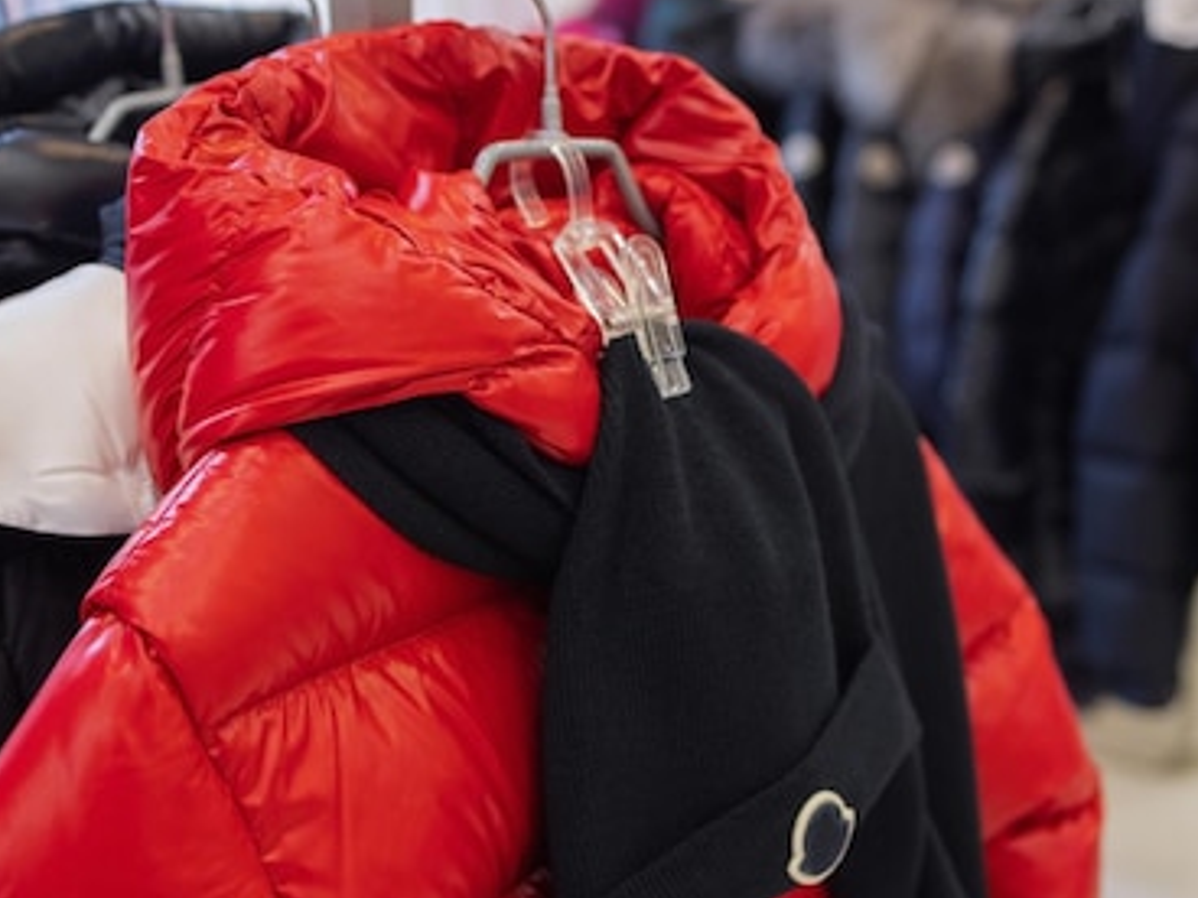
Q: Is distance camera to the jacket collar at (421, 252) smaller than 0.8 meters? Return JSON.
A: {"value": false}
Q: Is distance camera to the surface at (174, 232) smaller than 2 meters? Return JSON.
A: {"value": true}
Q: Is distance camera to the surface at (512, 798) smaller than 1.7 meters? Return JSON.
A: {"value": true}
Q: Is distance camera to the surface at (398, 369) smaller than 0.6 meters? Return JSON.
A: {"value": false}
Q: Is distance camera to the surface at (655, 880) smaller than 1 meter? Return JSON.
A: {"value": false}
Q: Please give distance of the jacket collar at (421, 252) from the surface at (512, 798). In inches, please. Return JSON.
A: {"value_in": 9.9}
